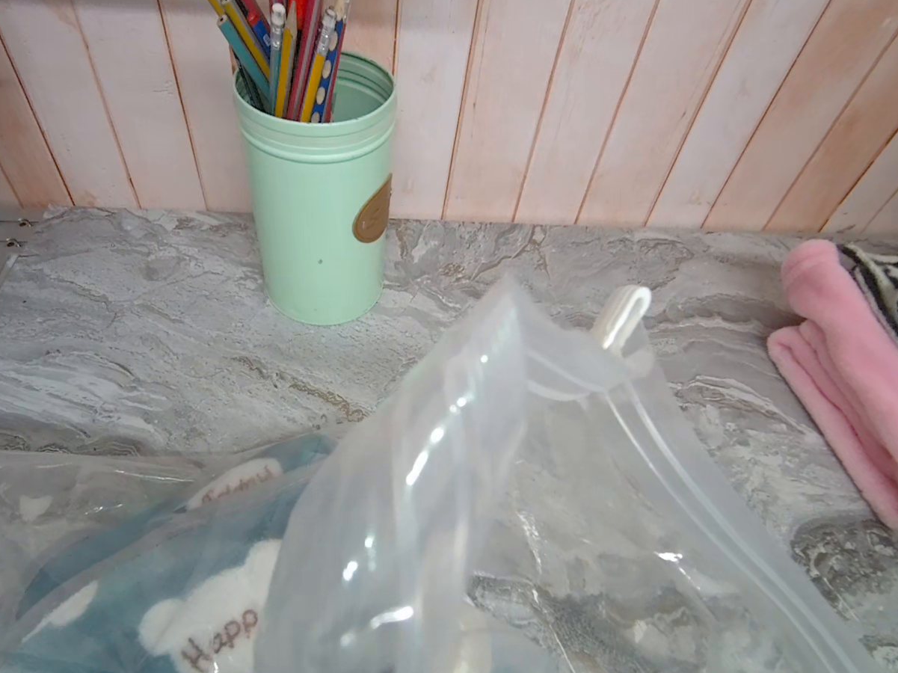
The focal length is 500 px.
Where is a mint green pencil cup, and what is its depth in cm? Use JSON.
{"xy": [321, 168], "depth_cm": 30.8}
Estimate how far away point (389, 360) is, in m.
0.389
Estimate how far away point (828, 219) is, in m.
0.524
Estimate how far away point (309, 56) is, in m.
0.269
